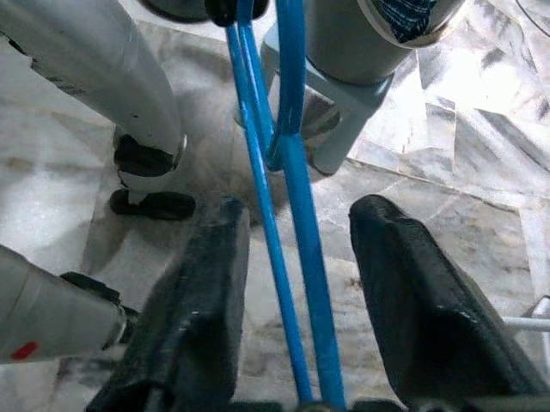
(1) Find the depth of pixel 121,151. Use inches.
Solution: 18 inches.
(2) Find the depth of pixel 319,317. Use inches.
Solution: 3 inches.
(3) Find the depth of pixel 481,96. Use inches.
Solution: 49 inches.
